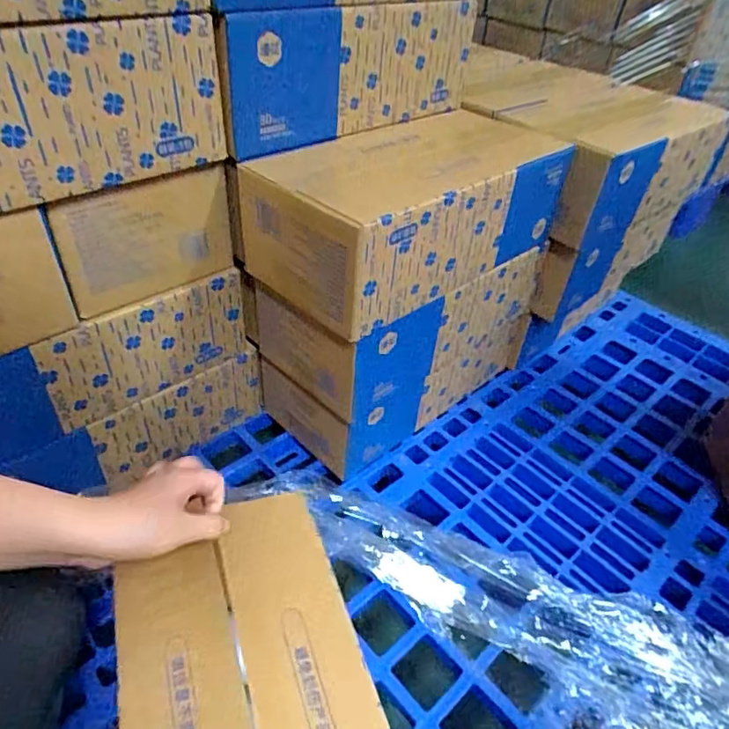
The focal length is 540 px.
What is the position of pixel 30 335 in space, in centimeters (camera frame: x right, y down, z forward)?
(-28.1, -2.4, 45.7)

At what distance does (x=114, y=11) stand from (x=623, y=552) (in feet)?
2.275

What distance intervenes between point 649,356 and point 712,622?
0.454m

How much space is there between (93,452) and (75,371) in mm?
107

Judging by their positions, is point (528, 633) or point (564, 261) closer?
point (528, 633)

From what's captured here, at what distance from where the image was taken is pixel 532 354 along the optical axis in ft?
2.805

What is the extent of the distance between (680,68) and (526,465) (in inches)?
33.28

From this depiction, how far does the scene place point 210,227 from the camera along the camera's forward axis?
0.538m

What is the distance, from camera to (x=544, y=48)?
3.882 feet

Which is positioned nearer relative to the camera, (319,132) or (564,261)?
(319,132)

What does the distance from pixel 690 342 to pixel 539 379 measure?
303 millimetres

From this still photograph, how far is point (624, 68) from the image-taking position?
105.9 cm

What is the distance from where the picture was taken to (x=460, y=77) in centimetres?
67.4

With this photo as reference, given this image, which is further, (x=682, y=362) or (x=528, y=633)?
(x=682, y=362)

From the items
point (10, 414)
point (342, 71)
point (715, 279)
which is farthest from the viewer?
point (715, 279)

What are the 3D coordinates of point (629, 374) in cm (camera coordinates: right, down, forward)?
(42.0, 1.6, 86.1)

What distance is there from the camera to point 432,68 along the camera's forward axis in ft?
2.046

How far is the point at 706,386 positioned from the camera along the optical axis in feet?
2.741

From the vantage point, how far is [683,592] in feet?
1.908

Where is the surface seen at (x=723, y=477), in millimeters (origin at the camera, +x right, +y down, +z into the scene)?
(465, 147, 703)

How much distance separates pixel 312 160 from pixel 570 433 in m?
0.500

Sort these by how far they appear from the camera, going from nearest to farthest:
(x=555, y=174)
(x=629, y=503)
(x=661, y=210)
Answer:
(x=555, y=174), (x=629, y=503), (x=661, y=210)

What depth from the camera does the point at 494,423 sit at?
76.9 cm
